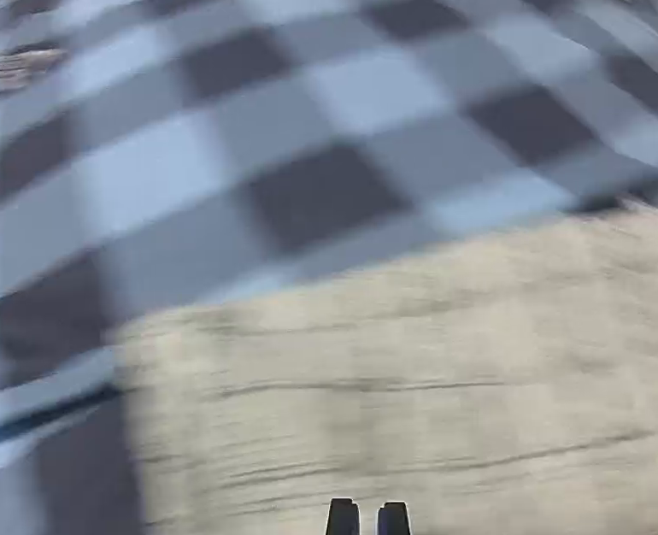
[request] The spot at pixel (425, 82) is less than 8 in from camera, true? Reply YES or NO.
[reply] NO
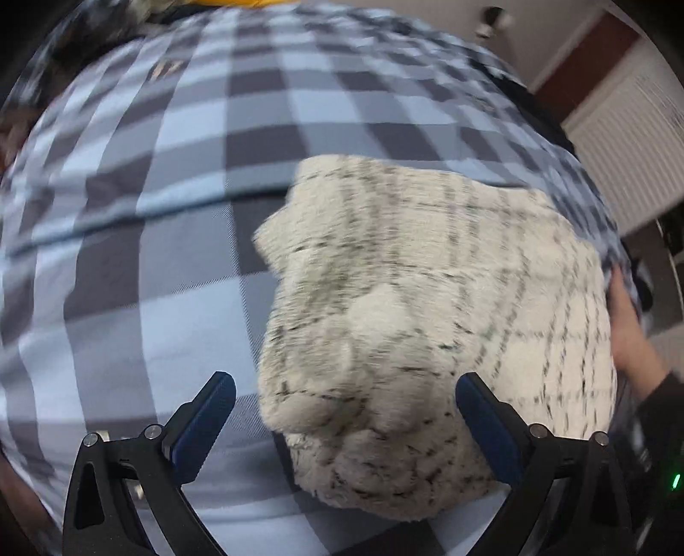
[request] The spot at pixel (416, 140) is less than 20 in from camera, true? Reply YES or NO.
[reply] YES
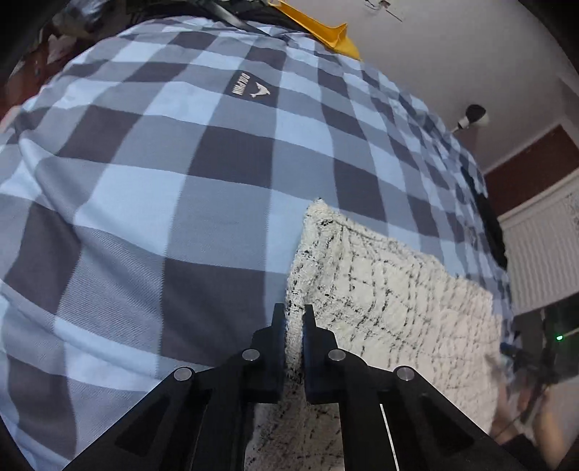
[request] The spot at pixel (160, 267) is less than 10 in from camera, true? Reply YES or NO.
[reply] YES
